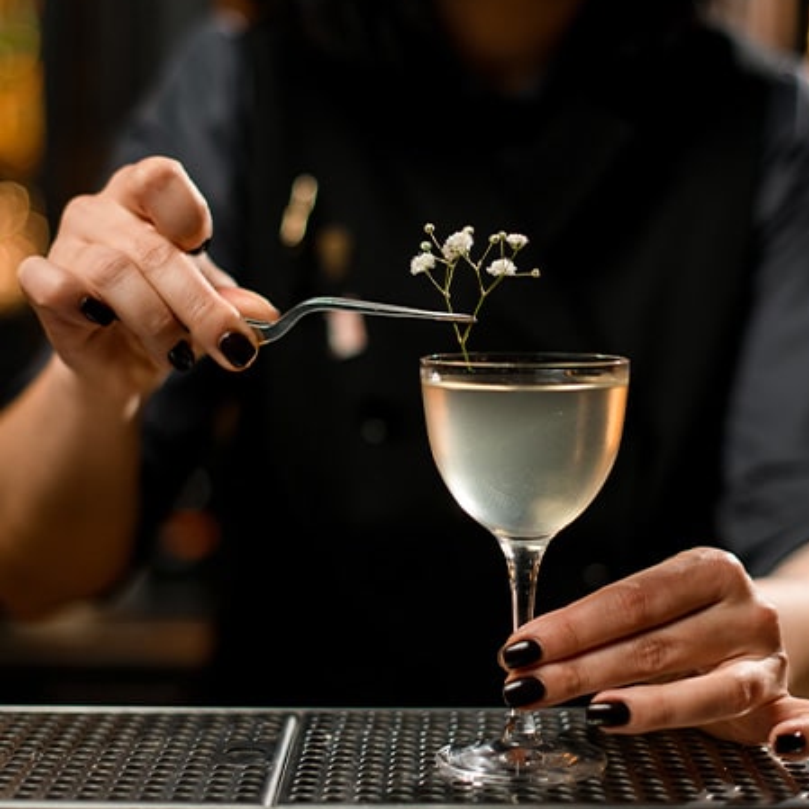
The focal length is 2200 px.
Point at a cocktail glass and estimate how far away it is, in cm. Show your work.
Location: (525, 498)
Endpoints: (521, 779), (525, 354)
Apparent size = sqrt((525 - 521)^2 + (779 - 354)^2) = 425 px
Physical size ≈ 15.0 cm
Depth = focal length * physical size / apparent size = 2200 * 15.0 / 425 = 77.6 cm
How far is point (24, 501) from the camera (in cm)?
107.4
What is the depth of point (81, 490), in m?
1.071
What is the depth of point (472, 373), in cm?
76.5
